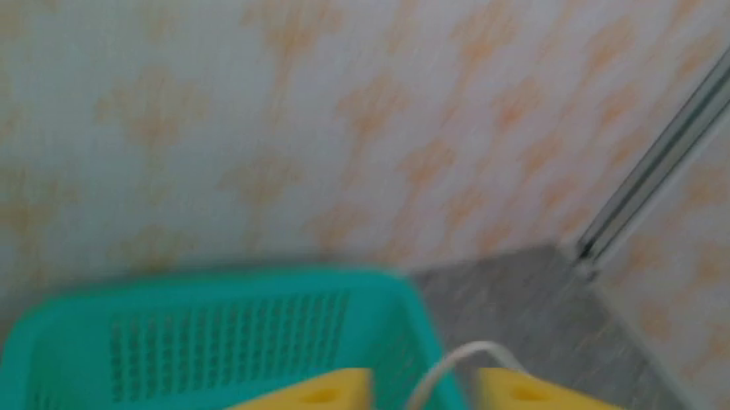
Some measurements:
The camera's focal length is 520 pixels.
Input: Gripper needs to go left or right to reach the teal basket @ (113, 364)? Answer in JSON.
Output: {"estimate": "left"}
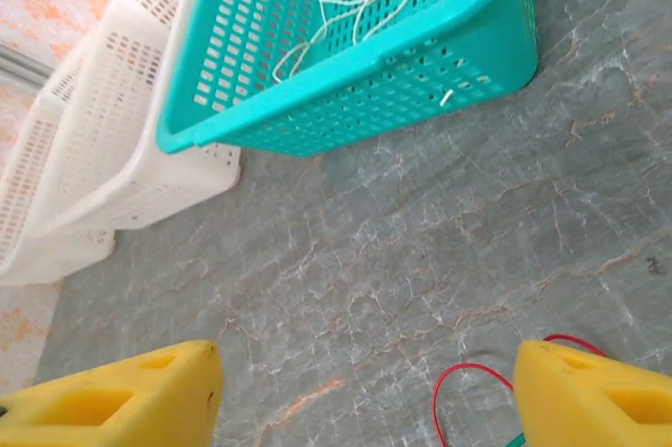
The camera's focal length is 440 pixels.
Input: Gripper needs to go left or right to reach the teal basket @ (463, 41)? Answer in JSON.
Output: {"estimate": "right"}
